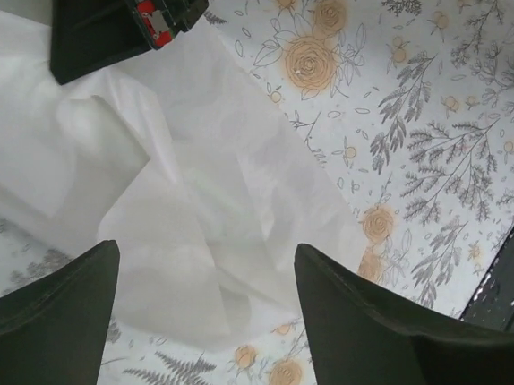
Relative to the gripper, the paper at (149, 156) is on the left.
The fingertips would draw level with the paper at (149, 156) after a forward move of 10.7 cm.
